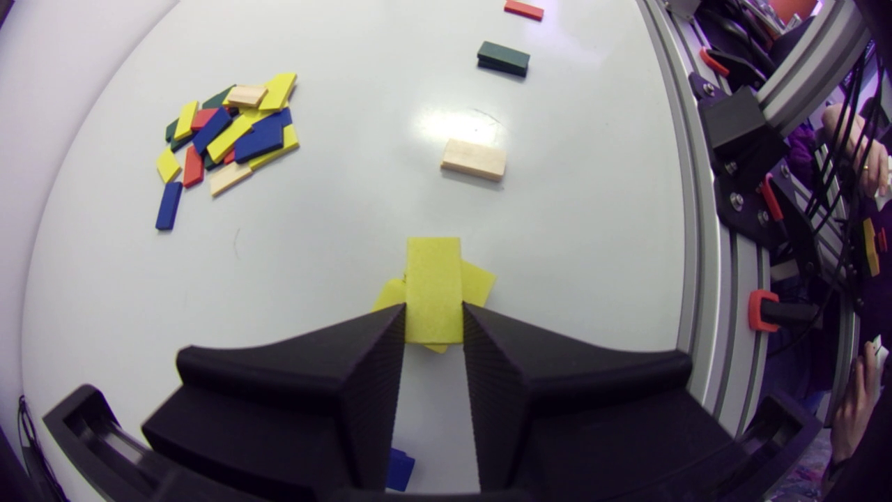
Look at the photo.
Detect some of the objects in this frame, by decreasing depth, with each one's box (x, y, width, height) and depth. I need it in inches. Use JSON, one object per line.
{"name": "dark green block", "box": [477, 41, 53, 32], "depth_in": 9.1}
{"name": "red block", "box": [190, 108, 27, 23], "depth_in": 8.7}
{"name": "blue block", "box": [193, 107, 39, 48], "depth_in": 8.2}
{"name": "blue block", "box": [234, 119, 50, 45], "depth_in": 8.1}
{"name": "red block", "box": [183, 145, 21, 43], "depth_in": 8.1}
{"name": "natural wood block", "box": [440, 139, 67, 42], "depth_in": 7.8}
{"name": "blue block", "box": [156, 182, 27, 48], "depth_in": 7.7}
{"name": "blue block", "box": [386, 448, 29, 44], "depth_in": 5.1}

